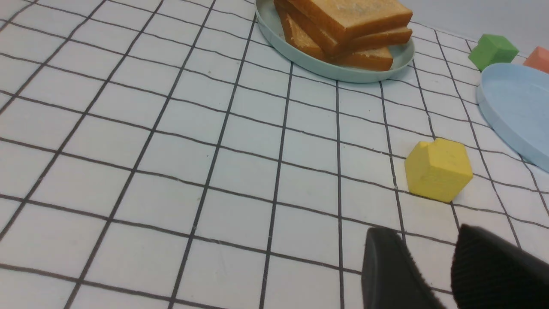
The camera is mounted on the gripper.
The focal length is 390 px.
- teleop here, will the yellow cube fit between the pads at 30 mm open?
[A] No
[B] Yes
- A
